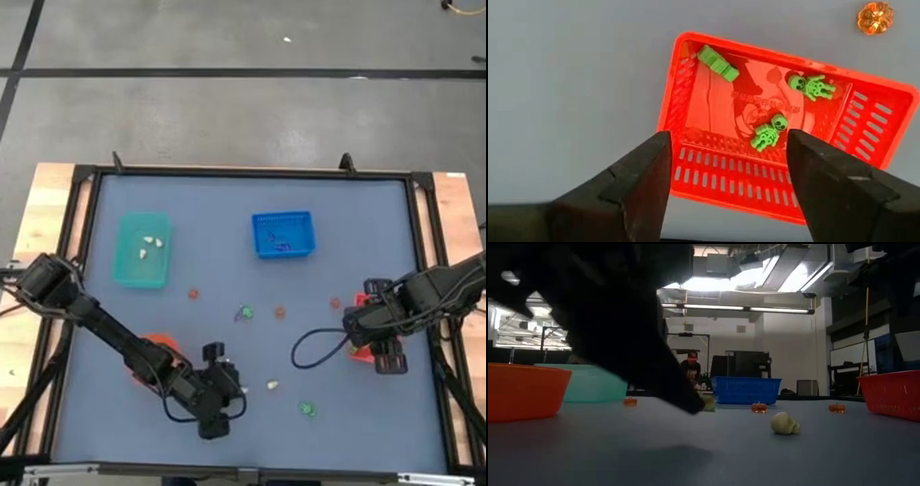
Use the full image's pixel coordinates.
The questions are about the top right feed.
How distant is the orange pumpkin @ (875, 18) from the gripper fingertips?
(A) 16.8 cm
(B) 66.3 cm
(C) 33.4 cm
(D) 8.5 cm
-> (A) 16.8 cm
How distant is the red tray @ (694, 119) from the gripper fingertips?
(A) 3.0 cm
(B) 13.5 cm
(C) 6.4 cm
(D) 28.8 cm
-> (B) 13.5 cm
